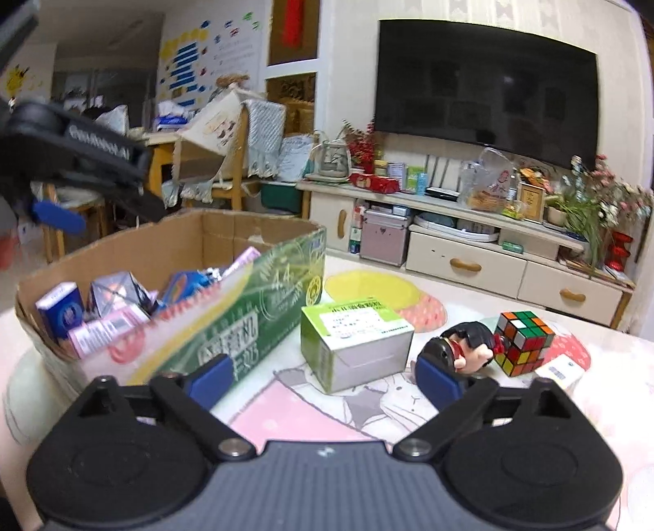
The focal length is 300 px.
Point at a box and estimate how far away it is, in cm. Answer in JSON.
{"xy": [352, 343], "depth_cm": 22.4}
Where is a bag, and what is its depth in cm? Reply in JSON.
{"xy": [487, 177], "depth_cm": 102.8}
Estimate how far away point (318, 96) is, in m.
1.431
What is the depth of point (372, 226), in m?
1.274
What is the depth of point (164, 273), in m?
0.340
